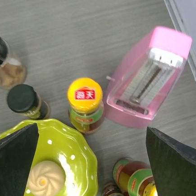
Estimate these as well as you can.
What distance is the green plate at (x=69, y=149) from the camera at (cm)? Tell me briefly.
The green plate at (x=69, y=149) sits about 34.8 cm away.
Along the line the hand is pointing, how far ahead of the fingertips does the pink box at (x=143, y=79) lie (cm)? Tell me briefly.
8.9 cm.
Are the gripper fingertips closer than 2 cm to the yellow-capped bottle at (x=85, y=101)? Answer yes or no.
No.
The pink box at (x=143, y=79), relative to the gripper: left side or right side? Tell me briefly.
Should be right.
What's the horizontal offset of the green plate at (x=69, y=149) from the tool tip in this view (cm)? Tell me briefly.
4.2 cm to the left, roughly.
